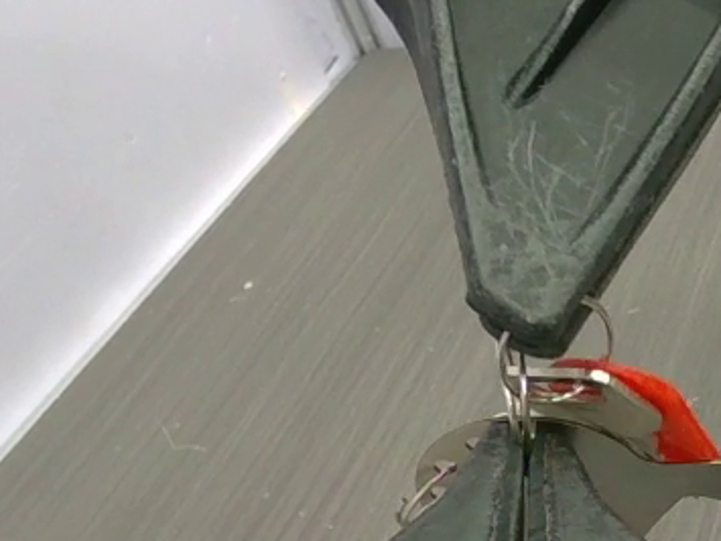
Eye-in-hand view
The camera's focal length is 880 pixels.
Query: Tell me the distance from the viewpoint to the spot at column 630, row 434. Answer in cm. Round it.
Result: 14
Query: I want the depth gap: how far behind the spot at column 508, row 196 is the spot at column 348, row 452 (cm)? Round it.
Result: 48
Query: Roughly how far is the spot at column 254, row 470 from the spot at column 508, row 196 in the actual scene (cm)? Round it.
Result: 54
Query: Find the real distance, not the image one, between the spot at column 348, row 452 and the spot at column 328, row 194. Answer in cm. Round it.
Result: 33
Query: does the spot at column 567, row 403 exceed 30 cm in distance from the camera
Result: no
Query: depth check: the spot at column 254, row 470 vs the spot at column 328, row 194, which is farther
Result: spot at column 328, row 194
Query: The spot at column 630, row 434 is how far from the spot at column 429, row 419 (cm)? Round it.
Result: 46
